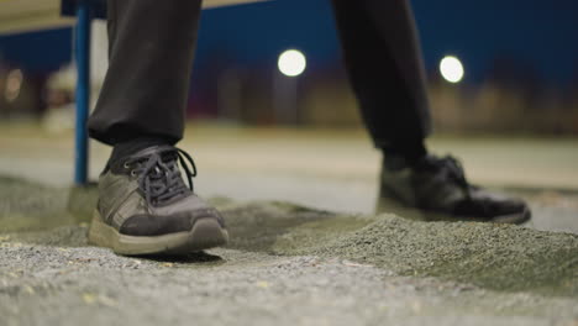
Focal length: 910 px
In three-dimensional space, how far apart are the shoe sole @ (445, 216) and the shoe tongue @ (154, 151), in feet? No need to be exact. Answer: 2
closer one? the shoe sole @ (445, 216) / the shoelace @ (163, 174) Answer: shoelace
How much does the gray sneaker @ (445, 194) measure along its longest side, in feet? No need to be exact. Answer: 1
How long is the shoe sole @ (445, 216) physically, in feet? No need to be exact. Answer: 1
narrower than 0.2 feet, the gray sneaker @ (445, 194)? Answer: nope
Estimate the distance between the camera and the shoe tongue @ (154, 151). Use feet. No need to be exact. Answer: 4
